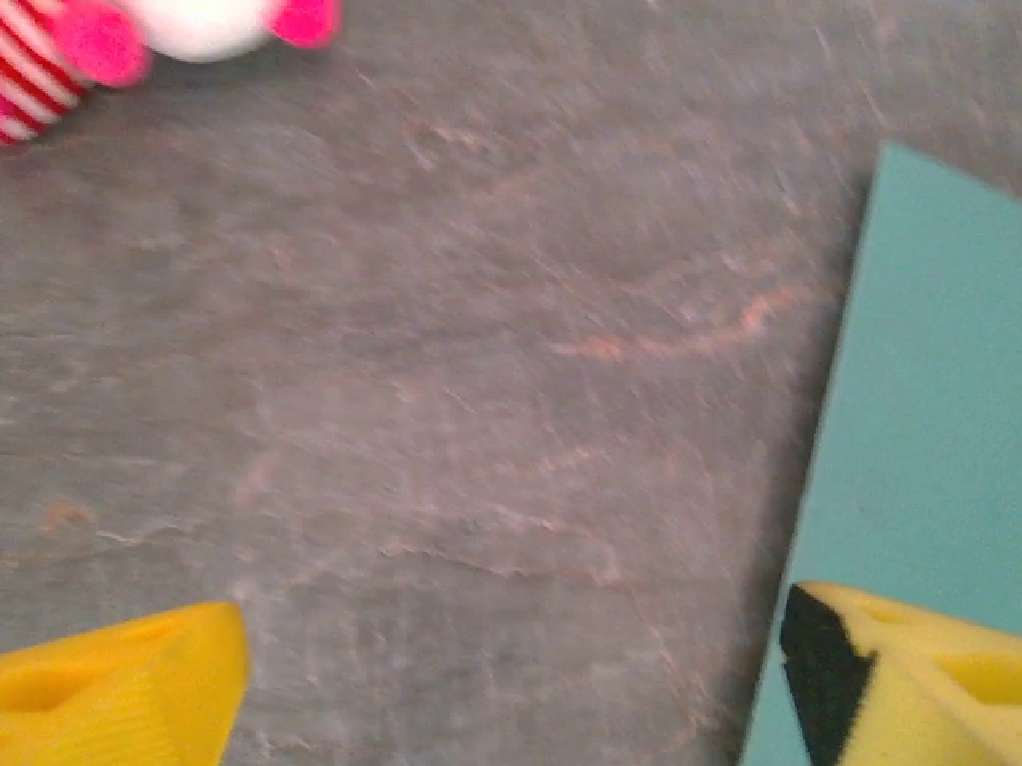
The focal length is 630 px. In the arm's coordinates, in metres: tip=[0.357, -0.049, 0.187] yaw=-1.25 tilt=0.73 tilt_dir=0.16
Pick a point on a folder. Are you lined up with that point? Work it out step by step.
Folder: at (942, 447)
Where the gripper would land if lowered vertically: (459, 579)
Error right in the image ≈ 0.225 m
Error up in the image ≈ 0.055 m
Image right, in the arm's axes = (cos(yaw), sin(yaw)) = (cos(-1.25), sin(-1.25)) = (0.315, -0.949)
Image up, in the arm's axes = (-sin(yaw), cos(yaw)) = (0.949, 0.315)
Move = error right · image right + error up · image up = 0.225 · (0.315, -0.949) + 0.055 · (0.949, 0.315) = (0.123, -0.196) m
New position = tip + move = (0.357, -0.049) + (0.123, -0.196) = (0.480, -0.245) m
Length of the move = √(0.123² + (-0.196)²) = 0.231 m
Lined up (within 0.02 m)? 0.231 ≥ 0.02, so no
